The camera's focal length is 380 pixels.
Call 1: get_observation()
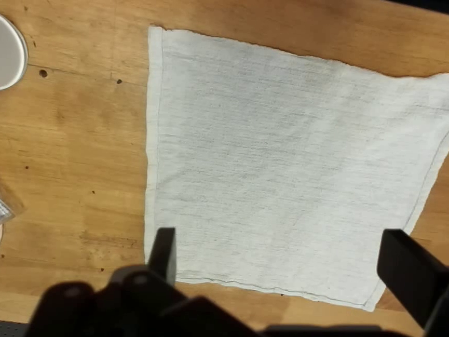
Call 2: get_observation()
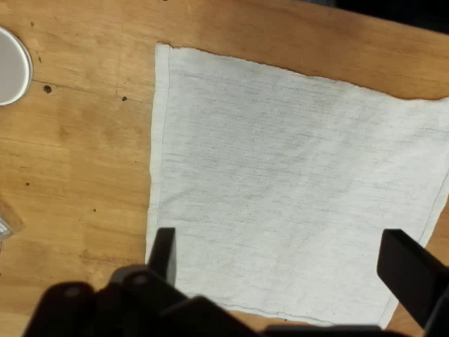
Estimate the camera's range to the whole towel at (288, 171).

approximately 504 mm

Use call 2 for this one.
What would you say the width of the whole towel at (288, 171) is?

approximately 409 mm

